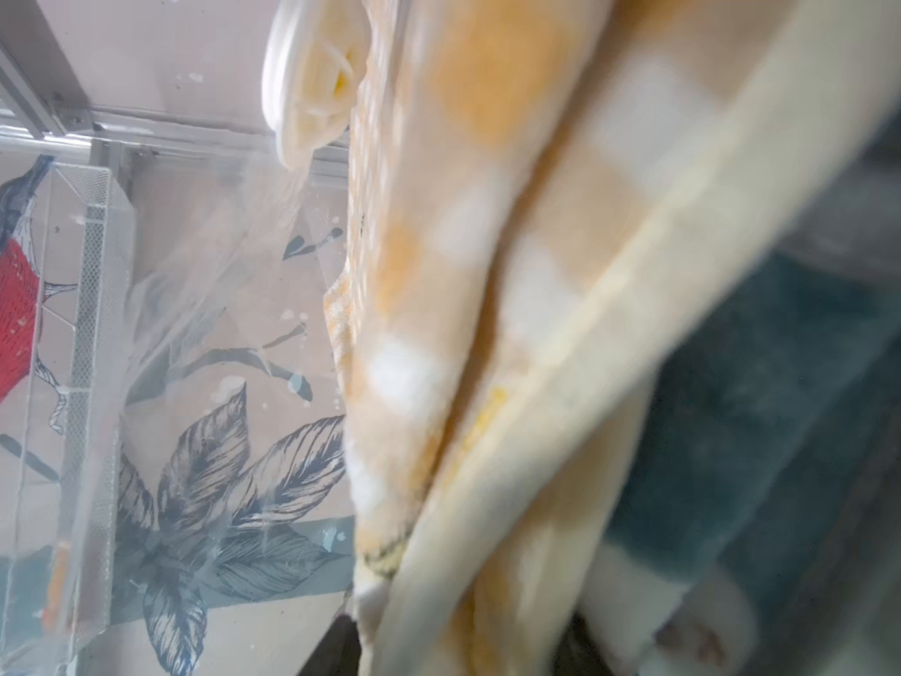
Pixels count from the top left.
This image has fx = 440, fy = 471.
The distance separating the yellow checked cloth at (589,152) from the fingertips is 8.9 cm.
